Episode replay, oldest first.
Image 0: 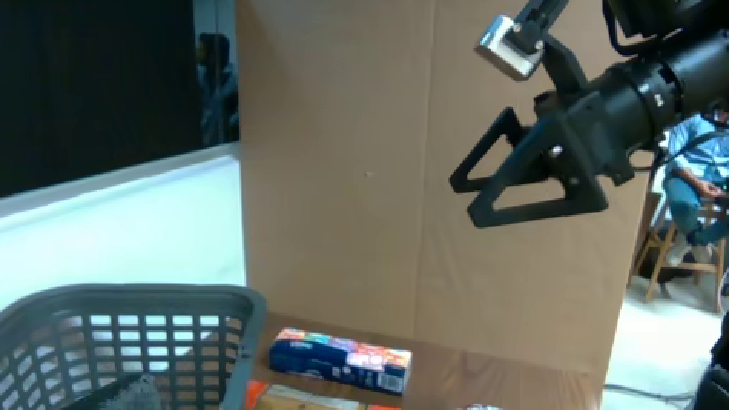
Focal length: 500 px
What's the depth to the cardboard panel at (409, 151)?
98.5 centimetres

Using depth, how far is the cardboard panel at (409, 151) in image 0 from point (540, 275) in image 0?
35.9 centimetres

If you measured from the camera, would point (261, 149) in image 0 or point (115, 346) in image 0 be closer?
point (115, 346) in image 0

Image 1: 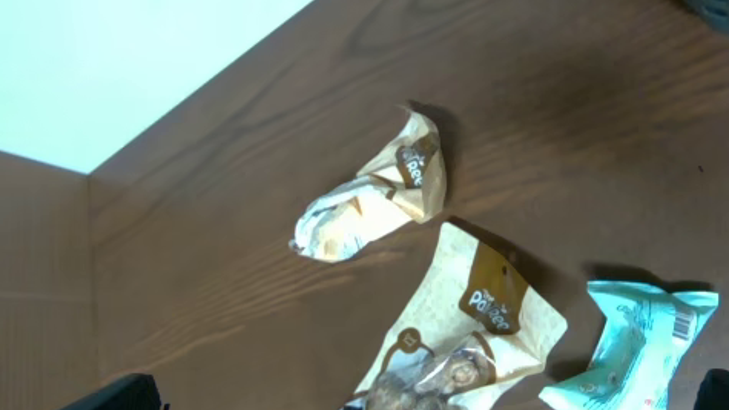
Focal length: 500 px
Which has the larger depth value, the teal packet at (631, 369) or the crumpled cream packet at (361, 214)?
the crumpled cream packet

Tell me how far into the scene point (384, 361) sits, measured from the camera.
46.2 centimetres

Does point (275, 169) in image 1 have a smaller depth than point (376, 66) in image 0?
yep

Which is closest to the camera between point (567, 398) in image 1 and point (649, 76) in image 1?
point (567, 398) in image 1

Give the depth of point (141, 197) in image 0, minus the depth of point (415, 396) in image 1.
47.0 centimetres

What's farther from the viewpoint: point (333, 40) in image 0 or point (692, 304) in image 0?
point (692, 304) in image 0

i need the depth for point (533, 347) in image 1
35.2 centimetres

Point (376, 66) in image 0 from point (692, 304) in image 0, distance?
337.4 centimetres

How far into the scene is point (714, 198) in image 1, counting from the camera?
34.7 centimetres

